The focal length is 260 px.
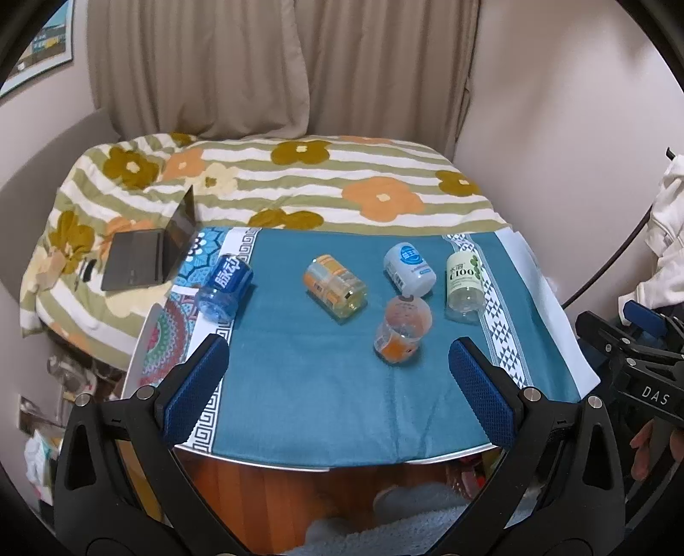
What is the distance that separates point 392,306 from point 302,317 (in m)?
0.145

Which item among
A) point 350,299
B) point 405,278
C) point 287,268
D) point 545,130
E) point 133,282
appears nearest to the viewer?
point 350,299

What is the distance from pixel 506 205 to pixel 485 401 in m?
1.229

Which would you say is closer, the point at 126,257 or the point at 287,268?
the point at 287,268

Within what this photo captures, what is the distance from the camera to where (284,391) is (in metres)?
0.300

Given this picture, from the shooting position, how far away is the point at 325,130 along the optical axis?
4.518 feet

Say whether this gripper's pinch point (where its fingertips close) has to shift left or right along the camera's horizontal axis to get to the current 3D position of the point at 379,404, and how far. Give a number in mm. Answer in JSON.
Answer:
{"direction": "right", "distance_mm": 50}

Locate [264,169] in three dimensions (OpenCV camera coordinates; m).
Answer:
(-0.309, -0.382, 1.009)

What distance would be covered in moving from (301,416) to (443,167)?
1226mm

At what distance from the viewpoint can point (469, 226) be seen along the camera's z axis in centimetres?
81.3

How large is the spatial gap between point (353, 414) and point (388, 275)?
23.9 cm

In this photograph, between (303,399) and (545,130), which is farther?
(545,130)

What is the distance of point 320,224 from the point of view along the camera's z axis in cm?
81.4

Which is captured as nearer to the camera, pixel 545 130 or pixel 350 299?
pixel 350 299

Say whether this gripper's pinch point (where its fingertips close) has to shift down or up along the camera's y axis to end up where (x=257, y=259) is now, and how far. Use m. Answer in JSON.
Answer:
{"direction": "up", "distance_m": 0.040}

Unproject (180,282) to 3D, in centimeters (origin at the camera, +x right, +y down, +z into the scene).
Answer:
(-27.4, 3.4, 39.4)

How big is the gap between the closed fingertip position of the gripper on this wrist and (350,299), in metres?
0.218

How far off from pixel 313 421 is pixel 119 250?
808mm

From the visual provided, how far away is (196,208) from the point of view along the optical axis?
82.4 cm

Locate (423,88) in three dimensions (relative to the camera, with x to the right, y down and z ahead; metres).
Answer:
(0.475, -0.991, 1.215)

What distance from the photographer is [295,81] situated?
1021 mm

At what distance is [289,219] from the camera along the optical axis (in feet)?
2.695

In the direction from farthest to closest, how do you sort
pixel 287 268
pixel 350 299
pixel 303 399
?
pixel 287 268 → pixel 350 299 → pixel 303 399

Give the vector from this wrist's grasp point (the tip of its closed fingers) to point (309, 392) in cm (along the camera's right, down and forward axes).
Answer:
(-3.8, 12.9, 17.2)

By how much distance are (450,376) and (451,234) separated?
1.896 feet

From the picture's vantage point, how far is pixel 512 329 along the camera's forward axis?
1.238 feet

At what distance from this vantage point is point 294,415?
0.279 m
